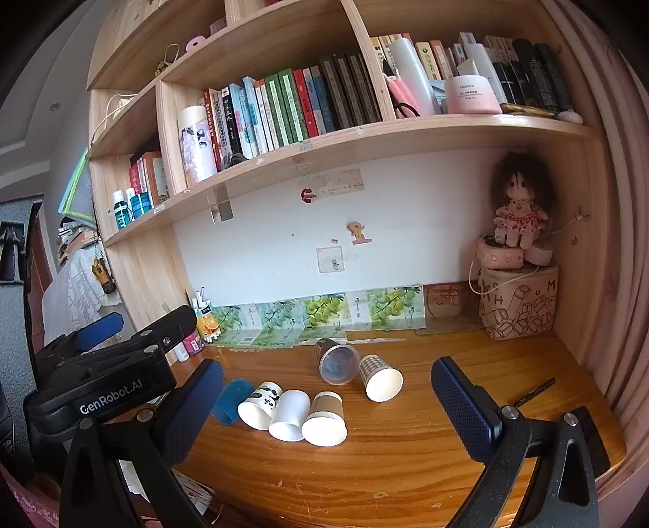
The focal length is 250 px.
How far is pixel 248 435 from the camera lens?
1.324 ft

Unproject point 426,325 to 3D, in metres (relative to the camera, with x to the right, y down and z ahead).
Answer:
(0.260, 0.104, 0.628)

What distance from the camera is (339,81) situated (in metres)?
0.354

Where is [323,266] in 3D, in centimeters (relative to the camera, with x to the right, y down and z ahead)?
(-1.4, -5.5, 68.5)

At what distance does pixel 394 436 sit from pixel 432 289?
403 mm

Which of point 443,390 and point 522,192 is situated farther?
point 522,192

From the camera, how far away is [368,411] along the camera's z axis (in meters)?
0.416

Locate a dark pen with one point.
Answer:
(534,391)

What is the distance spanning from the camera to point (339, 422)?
0.344 meters

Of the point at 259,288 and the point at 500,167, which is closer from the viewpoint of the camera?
the point at 500,167

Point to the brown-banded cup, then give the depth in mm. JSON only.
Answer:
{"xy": [324, 418], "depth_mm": 344}

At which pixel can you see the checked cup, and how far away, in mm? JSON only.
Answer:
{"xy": [379, 378], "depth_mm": 417}

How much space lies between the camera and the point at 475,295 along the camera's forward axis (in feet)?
1.974

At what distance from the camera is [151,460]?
0.042 metres

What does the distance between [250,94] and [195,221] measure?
48.0 cm

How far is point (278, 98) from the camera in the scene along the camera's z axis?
393mm

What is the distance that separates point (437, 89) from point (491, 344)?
1.746ft

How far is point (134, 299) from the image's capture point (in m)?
0.592

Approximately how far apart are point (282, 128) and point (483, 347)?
0.636m
